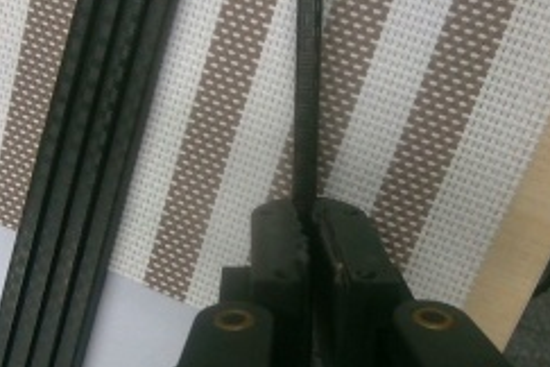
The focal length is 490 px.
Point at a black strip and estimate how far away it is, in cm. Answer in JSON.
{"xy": [112, 50], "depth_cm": 11.0}
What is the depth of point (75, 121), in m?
0.11
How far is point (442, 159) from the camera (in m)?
0.10
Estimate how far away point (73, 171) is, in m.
0.12
